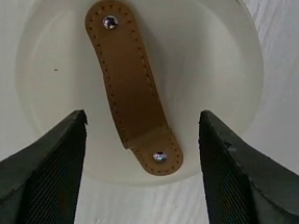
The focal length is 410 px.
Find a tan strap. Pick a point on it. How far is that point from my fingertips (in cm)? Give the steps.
Where the fingertips would meet: at (139, 117), depth ≈ 14.9 cm
Tan strap: at (129, 85), depth ≈ 15.2 cm
Ahead = object depth − fingertip depth = 15.2 − 14.9 = 0.3 cm
Right of the fingertips ≈ -0.4 cm
Down from the fingertips ≈ -1.2 cm
Total distance = √(ahead² + right² + down²) = √(0.3² + (-0.4)² + (-1.2)²) = 1.3 cm
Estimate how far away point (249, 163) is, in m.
0.098
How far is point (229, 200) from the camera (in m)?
0.097
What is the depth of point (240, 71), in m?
0.166
